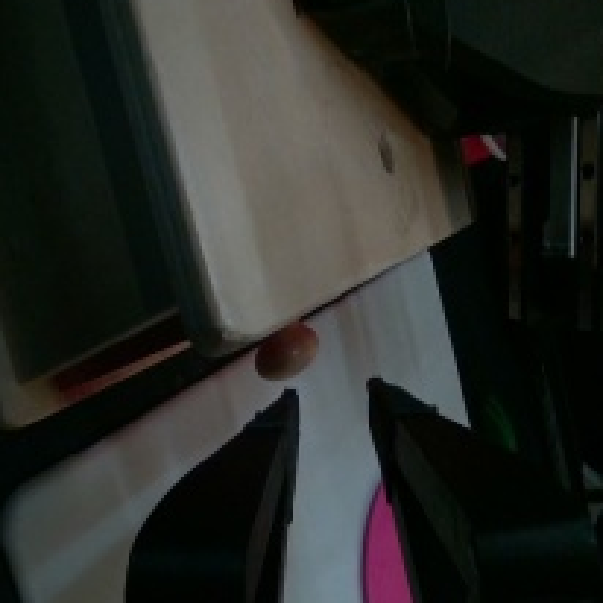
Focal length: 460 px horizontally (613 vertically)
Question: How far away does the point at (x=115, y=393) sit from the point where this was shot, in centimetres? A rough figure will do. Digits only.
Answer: 17

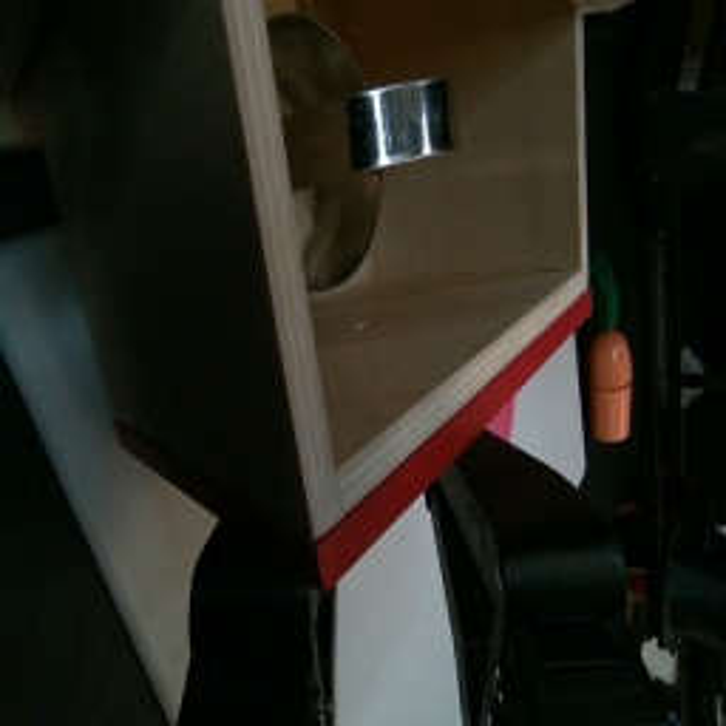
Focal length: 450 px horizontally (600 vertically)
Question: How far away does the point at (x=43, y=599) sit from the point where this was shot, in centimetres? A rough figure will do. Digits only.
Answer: 12

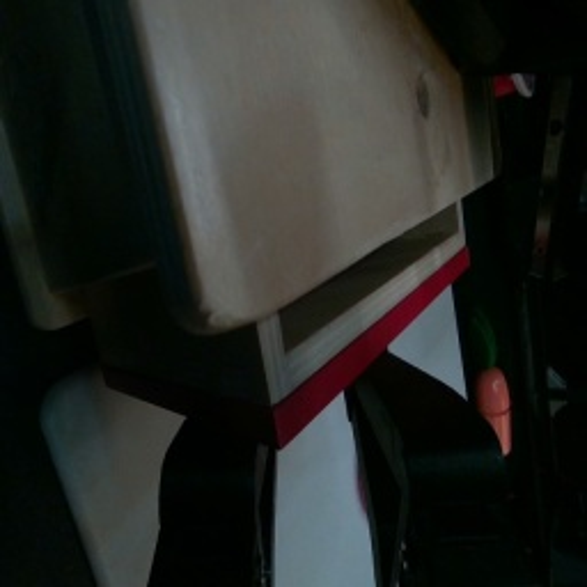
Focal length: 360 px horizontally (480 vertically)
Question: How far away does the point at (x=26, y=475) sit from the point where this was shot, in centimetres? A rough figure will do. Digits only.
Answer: 11

